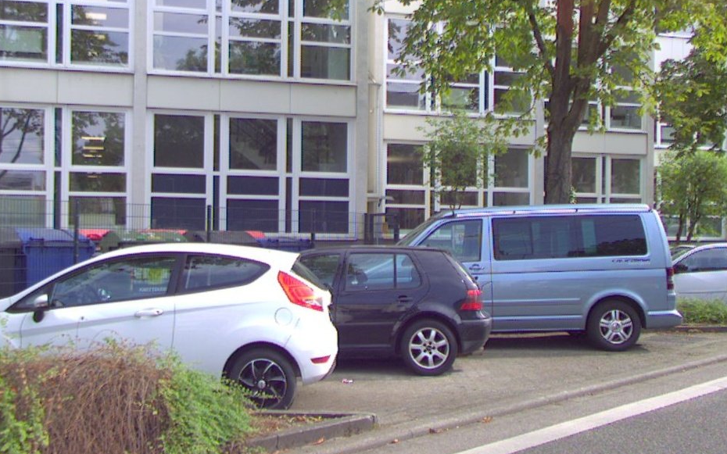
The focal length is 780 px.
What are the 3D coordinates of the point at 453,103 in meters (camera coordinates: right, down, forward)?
(2.31, -3.13, 20.94)

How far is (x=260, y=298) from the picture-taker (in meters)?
6.59

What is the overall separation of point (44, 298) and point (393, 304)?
12.9 feet

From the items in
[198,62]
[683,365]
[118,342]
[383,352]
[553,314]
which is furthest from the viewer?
[198,62]

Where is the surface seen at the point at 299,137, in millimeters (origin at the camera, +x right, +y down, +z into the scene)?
(-1598, -2123, 18942)

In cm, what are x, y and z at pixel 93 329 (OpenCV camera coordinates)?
(-232, 85, 643)

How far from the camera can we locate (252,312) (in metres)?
6.56

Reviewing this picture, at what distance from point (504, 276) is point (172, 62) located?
14.5 m

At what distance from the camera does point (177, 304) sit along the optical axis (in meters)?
6.50

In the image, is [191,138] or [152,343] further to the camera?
[191,138]

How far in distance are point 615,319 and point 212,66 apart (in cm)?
1114

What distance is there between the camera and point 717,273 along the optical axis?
15.9 m

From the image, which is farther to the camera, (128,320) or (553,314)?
(553,314)

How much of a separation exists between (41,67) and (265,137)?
765 cm

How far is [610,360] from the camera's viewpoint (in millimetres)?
9639

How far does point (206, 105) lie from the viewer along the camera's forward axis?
18065mm

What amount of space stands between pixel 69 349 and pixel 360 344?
349 cm

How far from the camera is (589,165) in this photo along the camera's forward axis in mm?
32330

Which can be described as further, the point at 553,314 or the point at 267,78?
the point at 267,78

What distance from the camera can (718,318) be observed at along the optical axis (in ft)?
44.8

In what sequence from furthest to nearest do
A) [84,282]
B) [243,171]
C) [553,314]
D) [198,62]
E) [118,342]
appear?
[198,62], [243,171], [553,314], [84,282], [118,342]

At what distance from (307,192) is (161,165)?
5503 mm

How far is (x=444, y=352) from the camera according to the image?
8.75 metres
